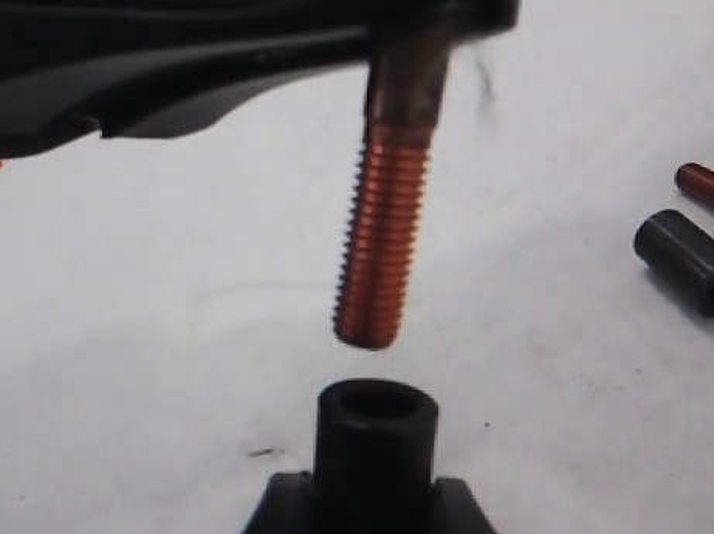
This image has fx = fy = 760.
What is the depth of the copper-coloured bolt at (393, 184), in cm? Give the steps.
Real size ≈ 1.0 cm
Endpoints: (356, 177), (425, 190)
Size in pixels = √((425 − 356)² + (190 − 177)²) = 70 px
Depth = focal length × real size ÷ size in pixels = 760 × 1.0 ÷ 70 = 10.9 cm
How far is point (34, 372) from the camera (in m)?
0.349
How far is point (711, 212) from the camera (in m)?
0.249
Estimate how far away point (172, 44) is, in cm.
8.8
